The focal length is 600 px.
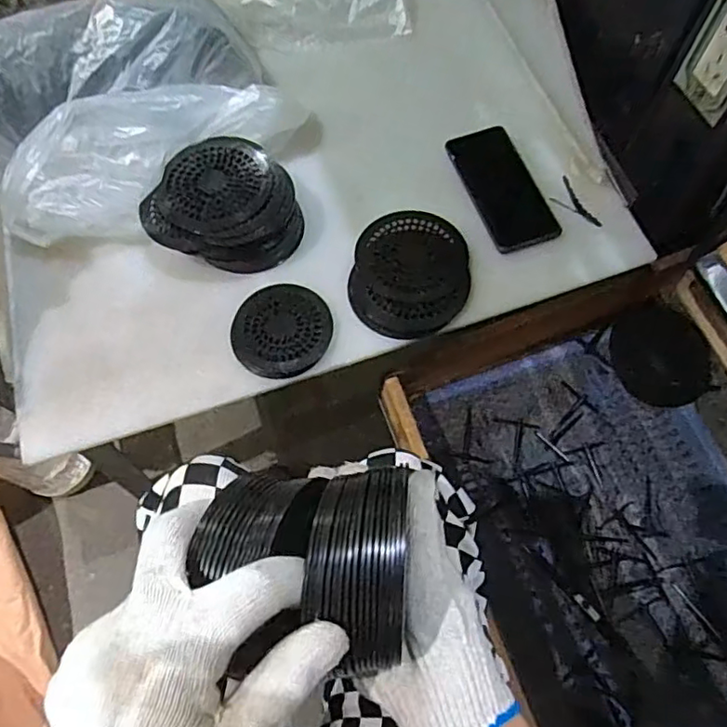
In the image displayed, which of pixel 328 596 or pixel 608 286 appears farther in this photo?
pixel 608 286

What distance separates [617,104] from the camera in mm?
689

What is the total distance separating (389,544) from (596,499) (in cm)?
50.8

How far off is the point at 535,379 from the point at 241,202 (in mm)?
412

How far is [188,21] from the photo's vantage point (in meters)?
0.647

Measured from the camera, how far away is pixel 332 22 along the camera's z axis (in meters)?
0.769

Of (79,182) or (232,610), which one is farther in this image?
(79,182)

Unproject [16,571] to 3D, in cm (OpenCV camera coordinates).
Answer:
(-50.9, 30.5, 87.9)

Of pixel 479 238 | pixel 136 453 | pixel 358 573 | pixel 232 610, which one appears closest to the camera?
pixel 232 610

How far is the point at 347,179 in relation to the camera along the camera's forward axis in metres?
0.704

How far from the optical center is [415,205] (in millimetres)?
680

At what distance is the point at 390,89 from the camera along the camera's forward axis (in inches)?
29.88

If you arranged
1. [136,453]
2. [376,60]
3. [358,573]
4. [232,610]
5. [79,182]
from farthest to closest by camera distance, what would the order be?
[136,453] > [376,60] > [79,182] > [358,573] > [232,610]

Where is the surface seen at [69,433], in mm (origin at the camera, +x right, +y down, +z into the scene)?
(-279, 67, 569)

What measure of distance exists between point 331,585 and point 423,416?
0.463 m

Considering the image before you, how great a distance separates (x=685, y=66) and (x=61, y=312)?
2.184 feet

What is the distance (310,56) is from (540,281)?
16.92 inches

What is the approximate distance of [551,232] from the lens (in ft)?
2.138

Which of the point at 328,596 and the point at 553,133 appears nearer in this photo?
the point at 328,596

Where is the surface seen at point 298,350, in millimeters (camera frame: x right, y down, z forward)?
(-65, -13, 600)

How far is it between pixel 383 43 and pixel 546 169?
11.37 inches

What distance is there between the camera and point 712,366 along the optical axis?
73.5 centimetres

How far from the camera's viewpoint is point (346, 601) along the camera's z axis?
27.2 cm
